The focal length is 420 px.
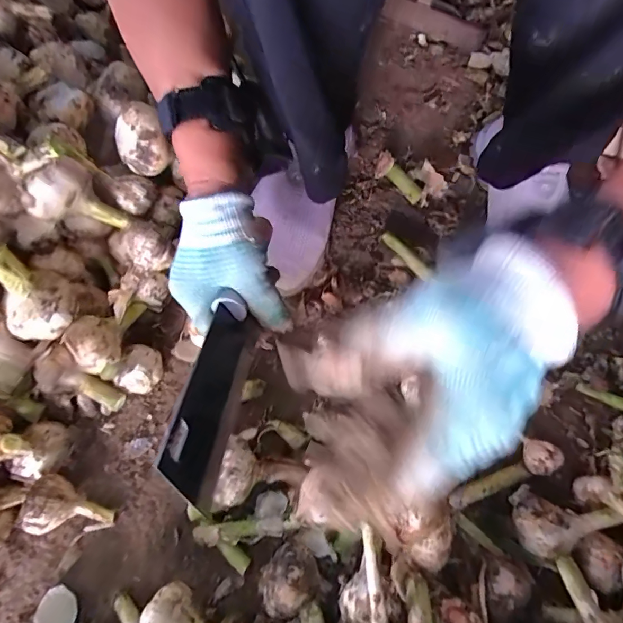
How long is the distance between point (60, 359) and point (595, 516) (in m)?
0.483

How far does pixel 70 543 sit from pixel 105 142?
1.323 ft

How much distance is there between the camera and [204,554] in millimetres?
372

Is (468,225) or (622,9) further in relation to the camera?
(468,225)

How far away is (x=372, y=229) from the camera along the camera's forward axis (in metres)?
0.482

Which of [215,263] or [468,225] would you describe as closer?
[215,263]

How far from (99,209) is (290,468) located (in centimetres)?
29.4

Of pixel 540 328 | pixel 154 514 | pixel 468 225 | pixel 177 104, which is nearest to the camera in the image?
pixel 540 328

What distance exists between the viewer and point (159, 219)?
441mm

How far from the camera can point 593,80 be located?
0.794 feet

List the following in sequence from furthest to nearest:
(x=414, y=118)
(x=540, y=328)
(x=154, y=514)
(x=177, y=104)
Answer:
1. (x=414, y=118)
2. (x=154, y=514)
3. (x=177, y=104)
4. (x=540, y=328)

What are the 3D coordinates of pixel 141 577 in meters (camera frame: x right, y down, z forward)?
(-0.147, 0.231, 0.366)

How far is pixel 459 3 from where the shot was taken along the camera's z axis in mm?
579

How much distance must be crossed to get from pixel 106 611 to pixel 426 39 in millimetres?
745

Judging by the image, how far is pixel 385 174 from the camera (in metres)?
0.500

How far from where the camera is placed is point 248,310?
0.305 m

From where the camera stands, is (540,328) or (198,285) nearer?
(540,328)

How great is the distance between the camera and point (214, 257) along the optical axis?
0.283 metres

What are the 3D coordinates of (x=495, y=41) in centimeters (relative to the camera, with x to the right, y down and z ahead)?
(24.6, -36.1, 56.3)

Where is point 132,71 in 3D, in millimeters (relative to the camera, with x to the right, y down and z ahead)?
(-198, -266, 466)

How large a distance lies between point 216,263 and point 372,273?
0.222m

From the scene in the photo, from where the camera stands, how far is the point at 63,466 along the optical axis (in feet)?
1.274

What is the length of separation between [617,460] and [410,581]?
20.6cm
